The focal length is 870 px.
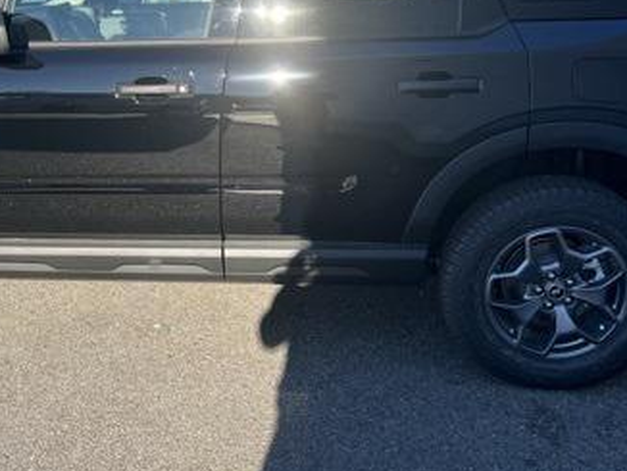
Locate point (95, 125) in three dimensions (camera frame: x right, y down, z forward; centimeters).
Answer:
(-81, -41, 315)

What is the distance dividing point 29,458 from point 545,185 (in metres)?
2.06

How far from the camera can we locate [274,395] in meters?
3.33

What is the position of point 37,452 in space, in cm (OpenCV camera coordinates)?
(-92, 73, 290)

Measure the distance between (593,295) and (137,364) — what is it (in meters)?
1.77

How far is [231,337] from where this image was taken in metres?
3.76

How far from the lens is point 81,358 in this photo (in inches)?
139

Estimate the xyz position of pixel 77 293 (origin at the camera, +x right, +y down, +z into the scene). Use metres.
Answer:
(-1.13, 0.28, 4.13)

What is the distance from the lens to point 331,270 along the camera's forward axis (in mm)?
3375

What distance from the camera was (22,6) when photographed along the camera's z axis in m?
3.21

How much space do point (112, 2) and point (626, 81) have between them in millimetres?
1957

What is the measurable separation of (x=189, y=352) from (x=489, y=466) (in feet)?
4.18

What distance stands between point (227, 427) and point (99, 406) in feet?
1.62

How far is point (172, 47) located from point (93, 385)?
52.2 inches

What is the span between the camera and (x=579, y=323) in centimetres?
346

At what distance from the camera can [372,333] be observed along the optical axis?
152 inches

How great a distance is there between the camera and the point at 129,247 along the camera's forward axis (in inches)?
132

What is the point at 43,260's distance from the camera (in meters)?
3.34
